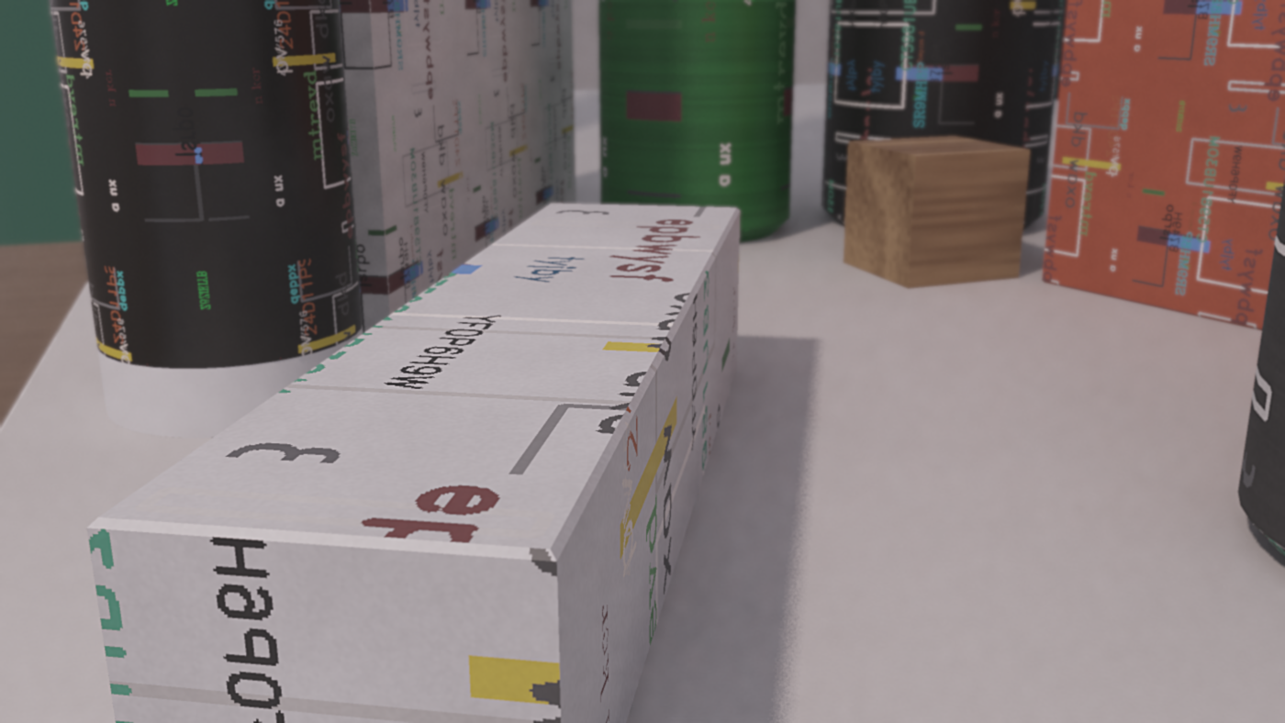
Give the depth of the box @ x=444, y=496 relative to the camera. [millimetres] Answer in JSON. Answer: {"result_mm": 122}
Is the spot at x=796, y=104 set back farther from the camera than the spot at x=1033, y=257? Answer in JSON. Answer: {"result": true}
In terms of distance from the camera, does the spot at x=850, y=202 exceed the spot at x=663, y=448? Answer in JSON. Answer: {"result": true}
Does the camera see the cube @ x=935, y=210 from a shorter distance than the spot at x=401, y=690? Answer in JSON. Answer: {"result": false}
What's the range from the camera to the spot at x=1239, y=277 in millimetres? Answer in JSON. Answer: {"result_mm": 333}
Are the camera and the spot at x=1271, y=3 separated by more than 470 mm? Answer in JSON. Answer: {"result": false}
The cube @ x=935, y=210 to the box @ x=444, y=496, how far in millimetres? Answer in JSON. Answer: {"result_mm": 282}
